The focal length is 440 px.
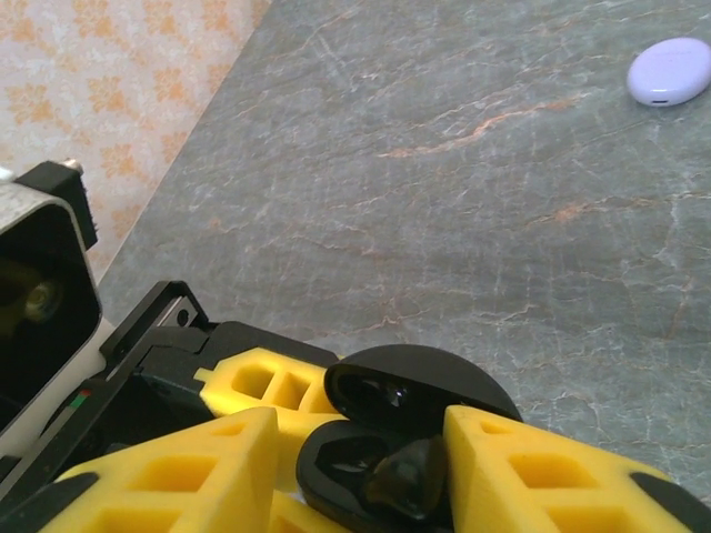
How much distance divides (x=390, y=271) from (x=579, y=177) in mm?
156

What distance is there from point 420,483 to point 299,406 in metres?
0.044

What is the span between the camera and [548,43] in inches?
14.68

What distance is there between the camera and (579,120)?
327 millimetres

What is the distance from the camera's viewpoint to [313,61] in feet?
1.804

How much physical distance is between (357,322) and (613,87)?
26.7cm

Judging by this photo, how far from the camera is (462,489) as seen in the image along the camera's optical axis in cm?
8.0

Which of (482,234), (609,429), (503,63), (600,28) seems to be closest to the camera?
(609,429)

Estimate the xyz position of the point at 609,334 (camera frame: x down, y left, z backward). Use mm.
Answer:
(43, -149, -258)

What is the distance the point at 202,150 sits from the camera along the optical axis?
1.967 ft

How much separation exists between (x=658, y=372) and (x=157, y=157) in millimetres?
704

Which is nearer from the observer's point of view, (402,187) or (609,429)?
(609,429)

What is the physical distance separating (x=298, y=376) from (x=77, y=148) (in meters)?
0.646

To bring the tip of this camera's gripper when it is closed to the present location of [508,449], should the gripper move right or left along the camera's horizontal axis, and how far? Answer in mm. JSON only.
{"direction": "right", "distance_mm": 24}

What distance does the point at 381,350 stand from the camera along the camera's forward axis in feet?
0.340

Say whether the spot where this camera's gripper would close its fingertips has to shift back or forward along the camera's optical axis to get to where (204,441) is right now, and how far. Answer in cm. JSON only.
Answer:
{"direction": "back", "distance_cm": 2.0}

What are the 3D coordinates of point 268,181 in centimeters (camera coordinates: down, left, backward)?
(-9.2, 10.4, -49.2)

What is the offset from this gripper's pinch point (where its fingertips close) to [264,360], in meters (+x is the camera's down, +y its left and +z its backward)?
(-0.008, 0.027, -0.029)

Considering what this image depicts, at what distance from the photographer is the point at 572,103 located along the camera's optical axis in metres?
0.336

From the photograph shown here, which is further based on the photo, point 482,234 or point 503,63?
point 503,63

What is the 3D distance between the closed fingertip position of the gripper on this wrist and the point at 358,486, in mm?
15

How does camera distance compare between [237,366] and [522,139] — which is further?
[522,139]

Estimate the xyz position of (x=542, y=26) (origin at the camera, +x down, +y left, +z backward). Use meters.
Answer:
(-0.212, -0.163, -0.384)

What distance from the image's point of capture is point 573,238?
0.293 meters

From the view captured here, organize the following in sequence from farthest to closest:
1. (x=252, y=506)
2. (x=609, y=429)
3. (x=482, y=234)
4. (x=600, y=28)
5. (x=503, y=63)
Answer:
(x=503, y=63), (x=600, y=28), (x=482, y=234), (x=609, y=429), (x=252, y=506)

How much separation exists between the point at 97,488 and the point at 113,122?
699 millimetres

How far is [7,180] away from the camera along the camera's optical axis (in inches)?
3.79
